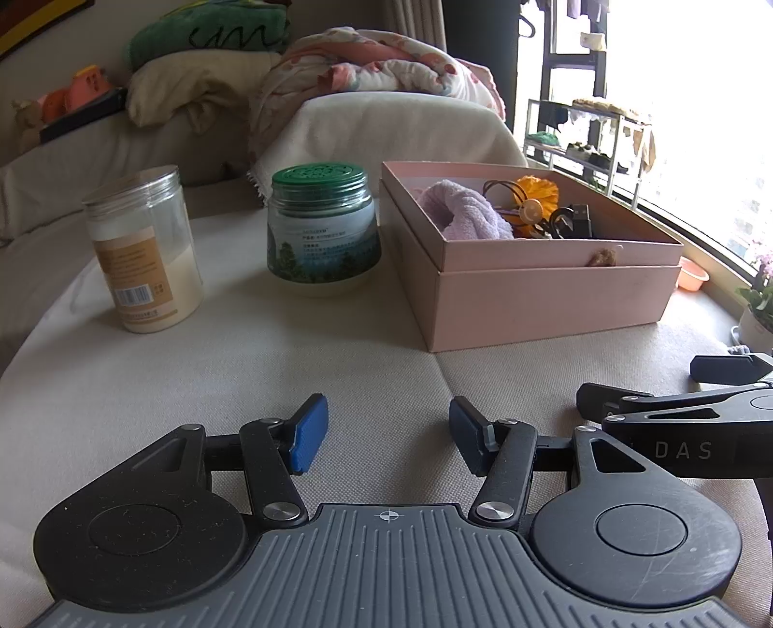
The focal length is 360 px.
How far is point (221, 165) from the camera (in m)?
0.831
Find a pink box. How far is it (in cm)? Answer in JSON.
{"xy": [473, 293], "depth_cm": 18.6}
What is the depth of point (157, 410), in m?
0.162
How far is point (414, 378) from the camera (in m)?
0.190
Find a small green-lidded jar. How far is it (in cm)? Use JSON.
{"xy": [323, 232], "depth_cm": 22.1}
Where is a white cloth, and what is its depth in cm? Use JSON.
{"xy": [87, 391], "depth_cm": 16.6}
